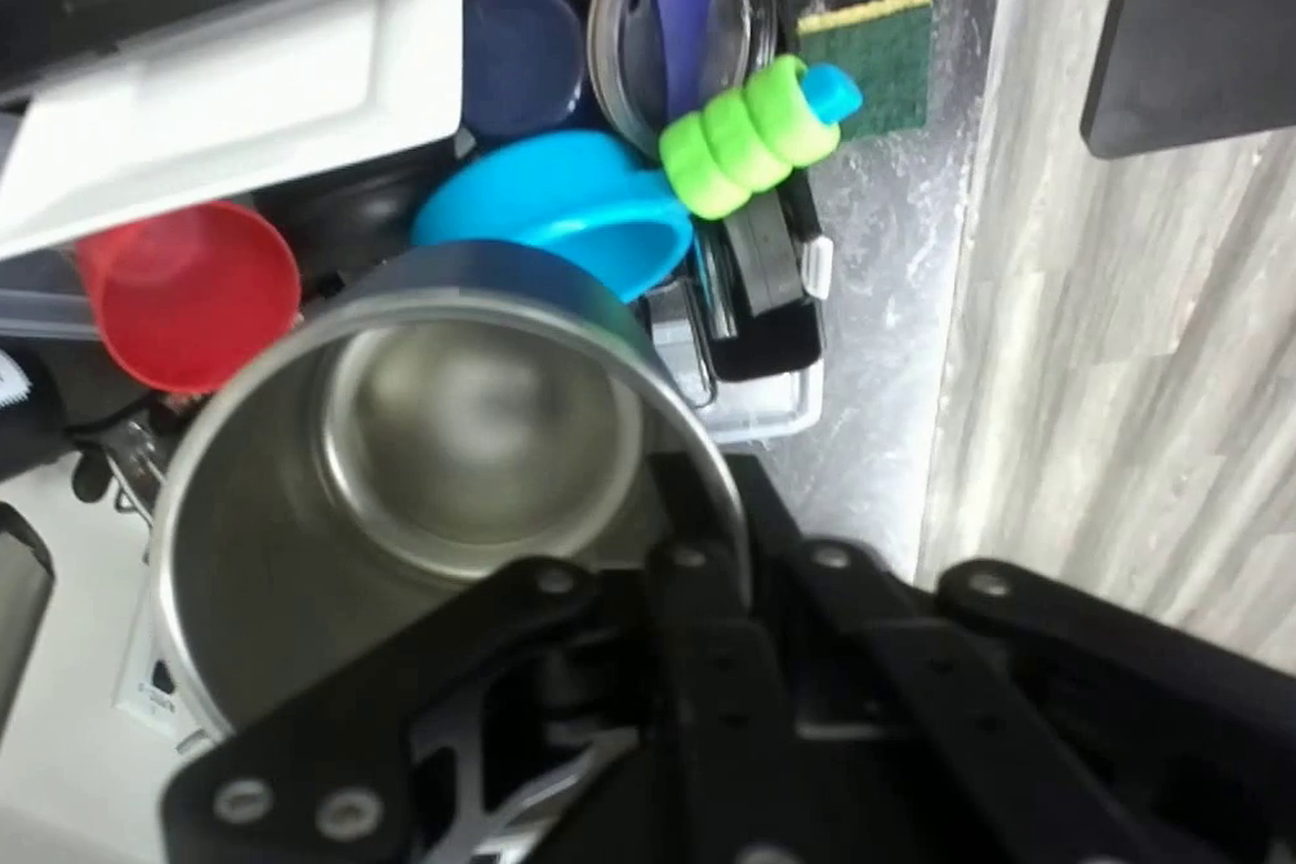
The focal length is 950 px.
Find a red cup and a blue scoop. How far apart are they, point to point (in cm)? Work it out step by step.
Red cup: at (192, 297), depth ≈ 38.0 cm
Blue scoop: at (548, 194), depth ≈ 33.8 cm
Offset across the image ≈ 14.6 cm
Depth offset = 38.0 − 33.8 = 4.2 cm
Distance = √(offset across the image² + depth offset²) = √(14.6² + 4.2²) = 15.2 cm
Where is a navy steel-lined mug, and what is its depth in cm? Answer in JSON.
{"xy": [477, 439], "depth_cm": 22.5}
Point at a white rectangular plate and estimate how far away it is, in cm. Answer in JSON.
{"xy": [231, 84], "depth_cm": 34.0}
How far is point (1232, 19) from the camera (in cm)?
53.2
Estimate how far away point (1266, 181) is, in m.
1.70
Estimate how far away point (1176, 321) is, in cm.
198.2
